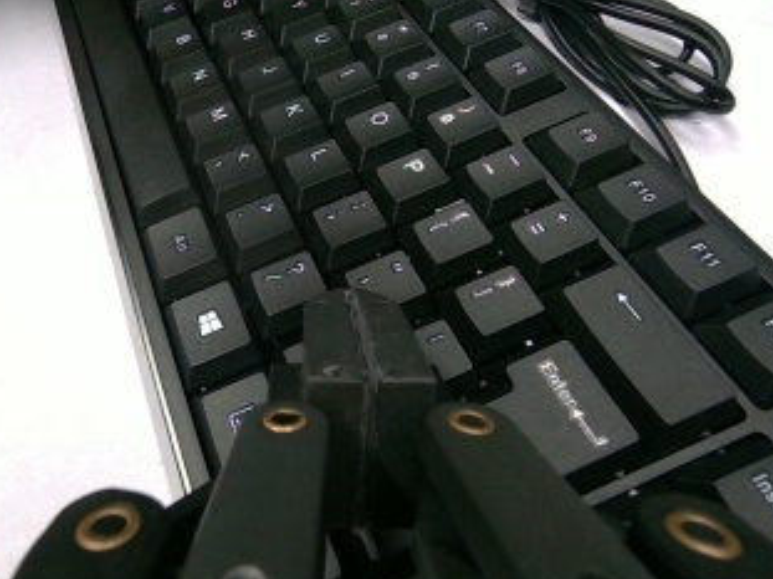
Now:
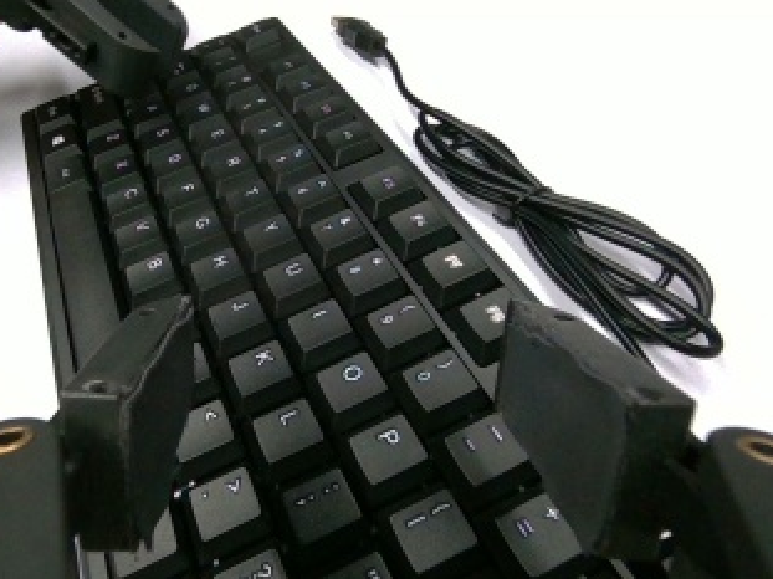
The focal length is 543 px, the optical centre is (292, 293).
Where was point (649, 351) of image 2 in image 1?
[661, 121]
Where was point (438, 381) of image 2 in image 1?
[461, 122]
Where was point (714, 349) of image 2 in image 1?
[728, 105]
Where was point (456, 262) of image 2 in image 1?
[481, 26]
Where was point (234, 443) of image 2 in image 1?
[268, 177]
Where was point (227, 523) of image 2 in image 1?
[263, 235]
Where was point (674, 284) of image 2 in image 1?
[695, 57]
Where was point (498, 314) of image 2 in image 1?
[521, 67]
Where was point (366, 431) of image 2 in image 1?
[392, 162]
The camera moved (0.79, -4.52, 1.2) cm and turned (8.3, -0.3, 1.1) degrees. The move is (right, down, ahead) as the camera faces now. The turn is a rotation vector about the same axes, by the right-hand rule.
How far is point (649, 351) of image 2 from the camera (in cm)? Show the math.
In image 1: (661, 121)
Lens distortion: small
Corrected for the turn = (661, 121) rotated by (-8.3, 0.3, -1.1) degrees = (650, 197)
Parallax in y = 197 - 351 = -154 px
Pixels from centre = 197 - 293 = -96 px
Depth = (focal length * move down - pixels from centre * move ahead) / parallax = (543 * (-4.52) - (-96) * 1.2) / (-154) = (-2454.36 - (-115.2)) / (-154) = -2339.16 / (-154) = 15.2 cm
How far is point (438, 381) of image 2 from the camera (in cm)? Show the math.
In image 1: (461, 122)
Lens distortion: small
Corrected for the turn = (461, 122) rotated by (-8.3, 0.3, -1.1) degrees = (456, 202)
Parallax in y = 202 - 381 = -179 px
Pixels from centre = 202 - 293 = -91 px
Depth = (focal length * move down - pixels from centre * move ahead) / parallax = (543 * (-4.52) - (-91) * 1.2) / (-179) = (-2454.36 - (-109.2)) / (-179) = -2345.16 / (-179) = 13.1 cm
